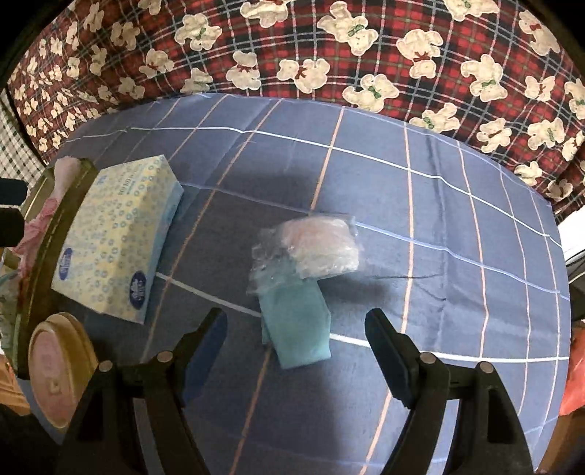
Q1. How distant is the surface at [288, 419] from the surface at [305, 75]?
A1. 38.2 cm

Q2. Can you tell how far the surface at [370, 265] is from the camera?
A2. 16.7 cm

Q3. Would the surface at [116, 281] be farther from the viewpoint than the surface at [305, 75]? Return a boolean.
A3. False

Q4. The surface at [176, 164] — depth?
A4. 21.8 cm

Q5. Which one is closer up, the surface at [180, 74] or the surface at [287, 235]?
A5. The surface at [287, 235]

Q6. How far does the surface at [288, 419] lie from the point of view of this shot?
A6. 11.9 cm

